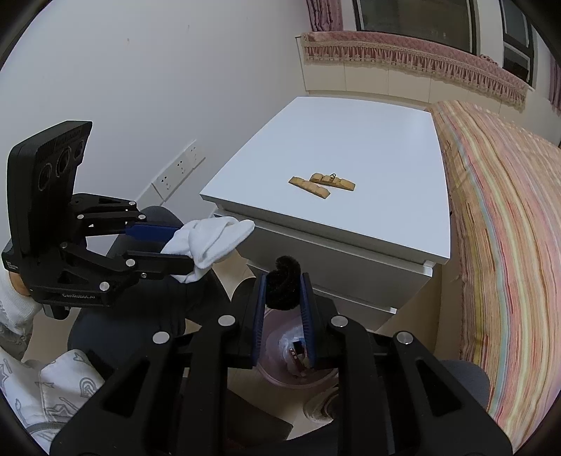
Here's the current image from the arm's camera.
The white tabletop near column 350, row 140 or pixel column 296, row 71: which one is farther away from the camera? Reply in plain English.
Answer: Pixel column 296, row 71 is further.
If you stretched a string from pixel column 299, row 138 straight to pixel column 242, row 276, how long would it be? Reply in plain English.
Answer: It comes to 56.9 centimetres.
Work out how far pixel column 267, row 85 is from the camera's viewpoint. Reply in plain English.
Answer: Estimated at 103.9 centimetres.
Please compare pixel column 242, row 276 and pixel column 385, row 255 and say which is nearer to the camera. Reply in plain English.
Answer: Pixel column 385, row 255 is closer.
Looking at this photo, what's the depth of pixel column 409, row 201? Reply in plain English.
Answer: 22.7 centimetres, roughly.
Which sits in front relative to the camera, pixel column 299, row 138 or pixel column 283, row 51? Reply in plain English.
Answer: That would be pixel column 299, row 138.
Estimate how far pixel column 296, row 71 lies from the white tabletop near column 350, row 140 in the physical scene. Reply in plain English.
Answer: Close to 142.2 centimetres.
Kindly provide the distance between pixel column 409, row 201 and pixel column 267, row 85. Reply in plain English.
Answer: Around 114.6 centimetres.
